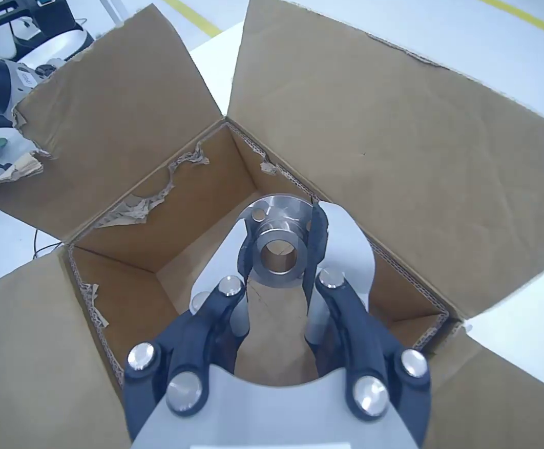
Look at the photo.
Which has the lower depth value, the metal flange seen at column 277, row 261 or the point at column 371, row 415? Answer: It looks like the point at column 371, row 415 is nearer.
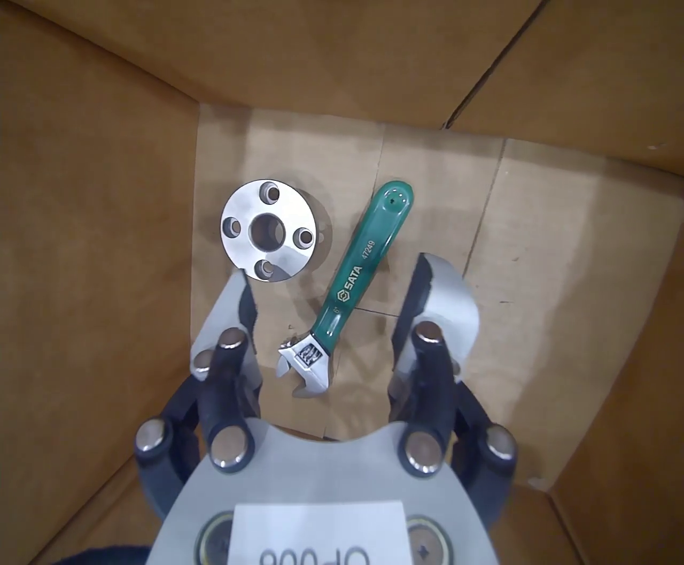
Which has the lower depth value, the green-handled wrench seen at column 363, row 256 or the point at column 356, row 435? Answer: It looks like the green-handled wrench seen at column 363, row 256 is nearer.
